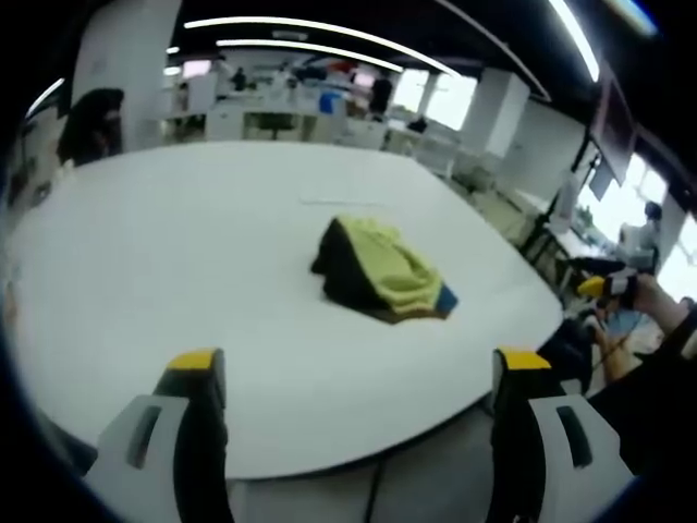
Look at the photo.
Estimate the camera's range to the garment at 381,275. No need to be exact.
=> 39 centimetres
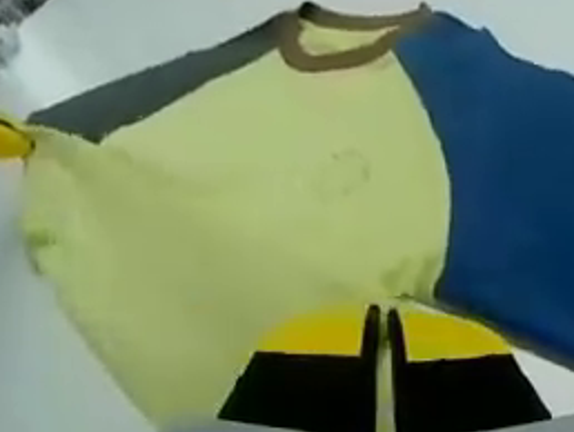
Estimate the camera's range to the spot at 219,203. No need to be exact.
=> 29 centimetres
